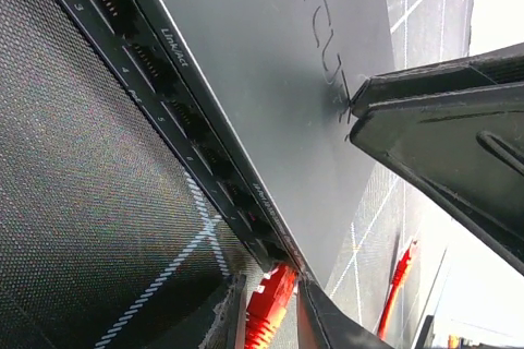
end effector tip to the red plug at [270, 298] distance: 0.6 centimetres
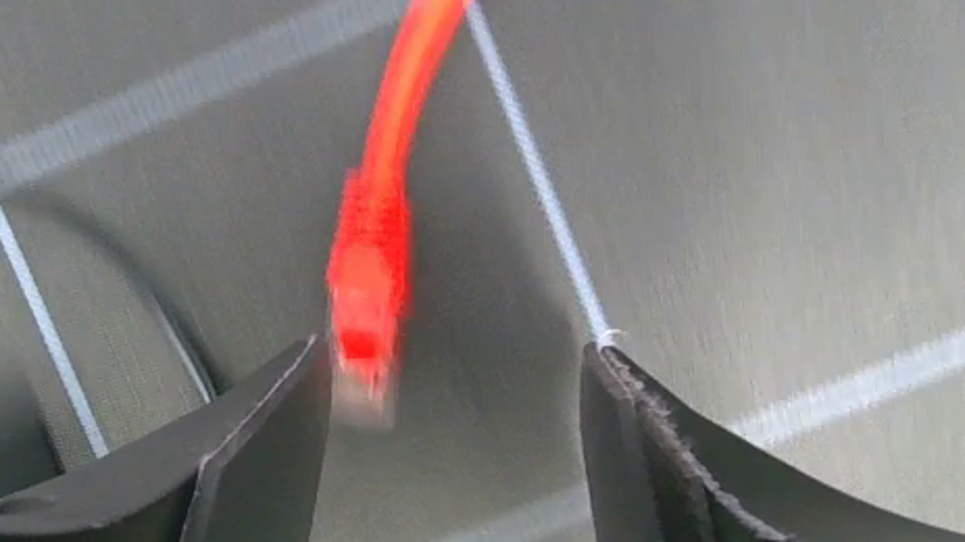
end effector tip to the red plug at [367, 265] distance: 2.4 centimetres
